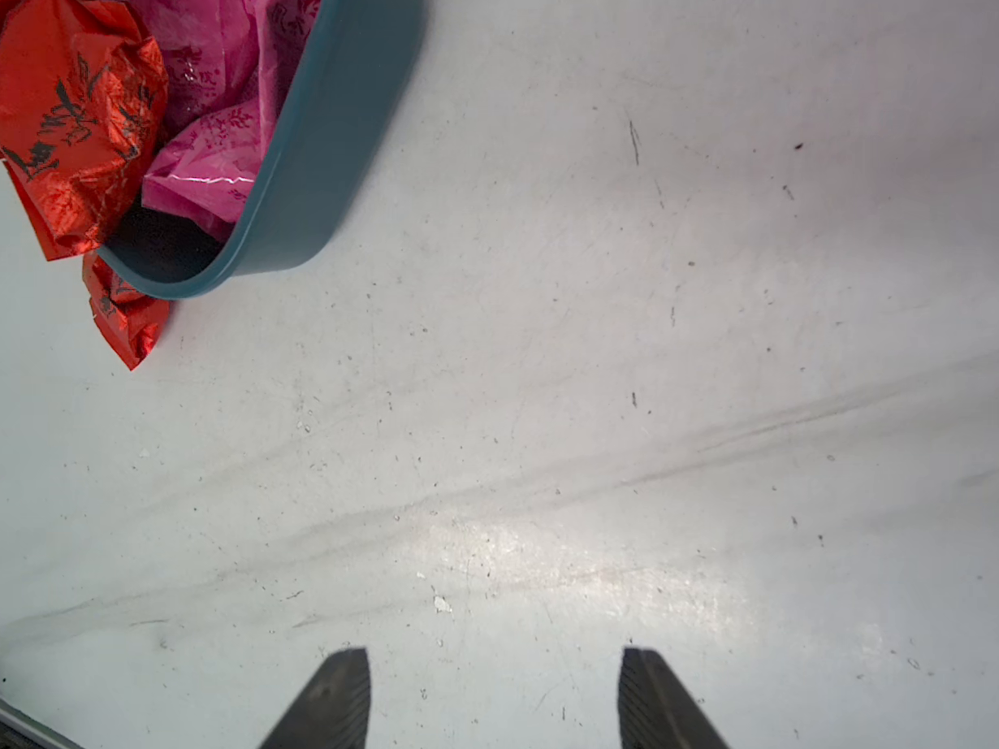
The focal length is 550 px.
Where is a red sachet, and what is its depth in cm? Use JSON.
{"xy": [72, 100], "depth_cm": 18.9}
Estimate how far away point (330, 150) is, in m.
0.19
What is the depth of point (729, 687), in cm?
20.3
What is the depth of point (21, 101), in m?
0.19
